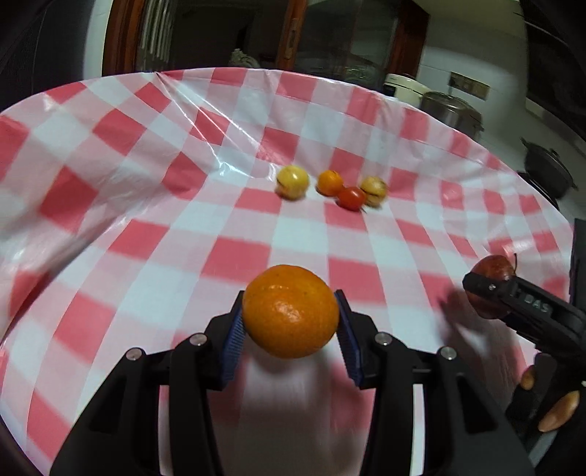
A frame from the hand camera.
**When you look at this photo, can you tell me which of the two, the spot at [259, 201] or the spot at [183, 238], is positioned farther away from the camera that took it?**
The spot at [259, 201]

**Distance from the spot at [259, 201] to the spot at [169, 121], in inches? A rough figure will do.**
7 inches

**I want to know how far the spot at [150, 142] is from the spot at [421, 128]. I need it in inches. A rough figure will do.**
16 inches

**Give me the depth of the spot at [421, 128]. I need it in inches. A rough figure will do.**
12 inches

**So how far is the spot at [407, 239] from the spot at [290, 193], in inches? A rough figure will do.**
7 inches

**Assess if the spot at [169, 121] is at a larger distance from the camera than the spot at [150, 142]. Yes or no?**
Yes

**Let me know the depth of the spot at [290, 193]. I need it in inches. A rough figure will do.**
11 inches

